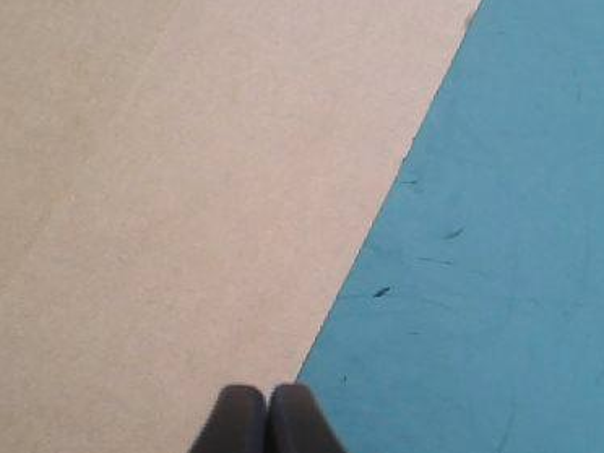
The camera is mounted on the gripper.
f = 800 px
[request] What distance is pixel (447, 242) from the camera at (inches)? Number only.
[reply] 11
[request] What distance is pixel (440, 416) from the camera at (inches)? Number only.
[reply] 10
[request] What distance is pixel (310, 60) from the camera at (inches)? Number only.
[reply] 12
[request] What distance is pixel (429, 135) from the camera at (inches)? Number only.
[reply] 12
